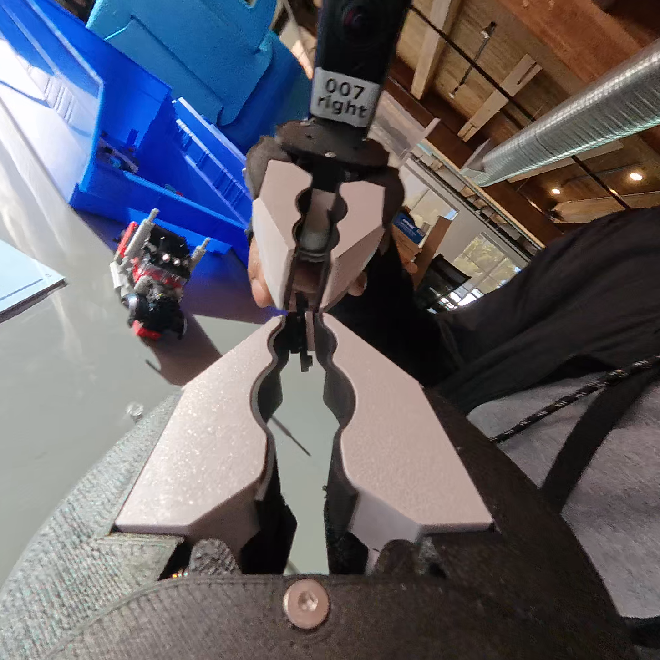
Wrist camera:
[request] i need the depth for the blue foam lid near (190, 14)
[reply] 58.8 cm
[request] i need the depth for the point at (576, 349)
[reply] 27.4 cm
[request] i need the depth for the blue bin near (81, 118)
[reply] 28.9 cm
